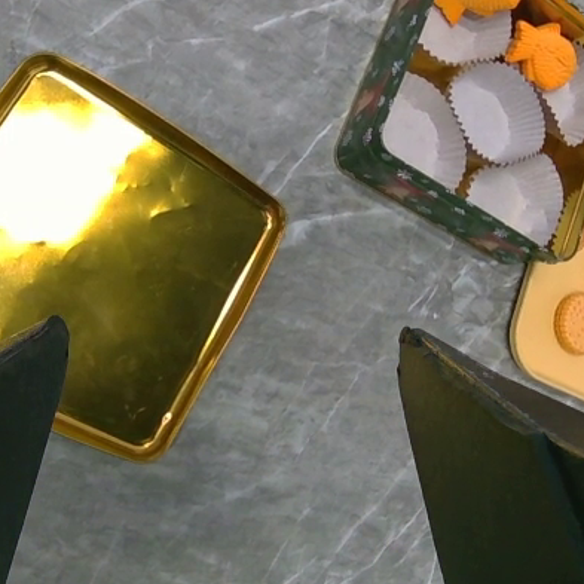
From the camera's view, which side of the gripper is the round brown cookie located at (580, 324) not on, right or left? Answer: Left.
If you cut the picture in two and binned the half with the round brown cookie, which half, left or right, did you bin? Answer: Right.
